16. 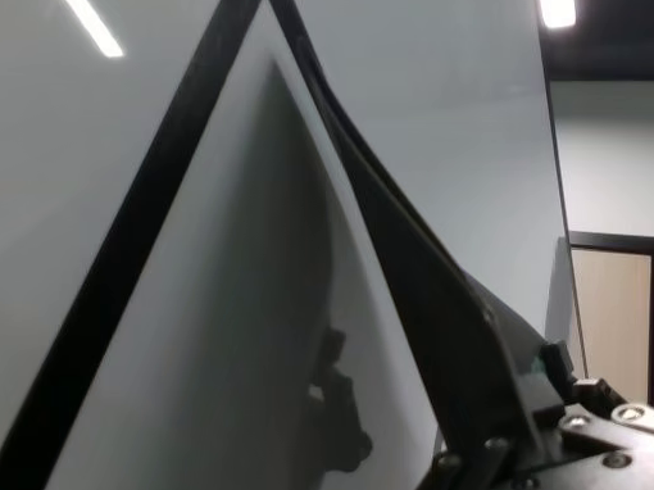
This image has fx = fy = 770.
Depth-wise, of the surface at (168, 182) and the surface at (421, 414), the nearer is the surface at (168, 182).
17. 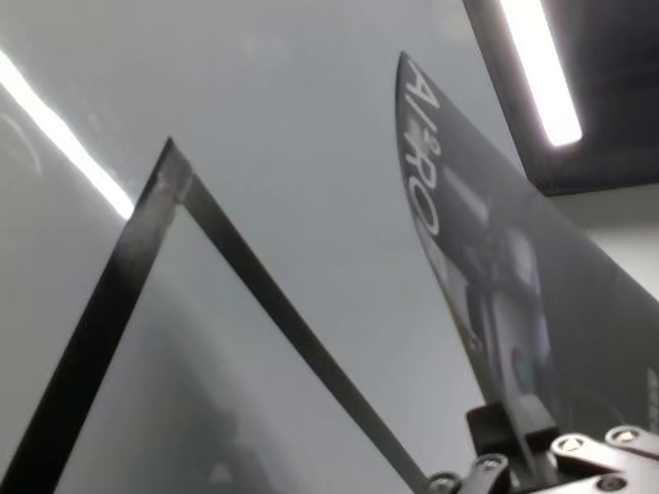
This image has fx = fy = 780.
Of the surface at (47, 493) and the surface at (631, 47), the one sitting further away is the surface at (631, 47).
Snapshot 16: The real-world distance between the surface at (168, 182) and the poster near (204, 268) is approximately 29 millimeters.
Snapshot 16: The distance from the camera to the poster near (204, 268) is 222 millimeters.
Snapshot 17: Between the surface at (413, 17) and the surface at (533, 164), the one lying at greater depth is the surface at (533, 164).
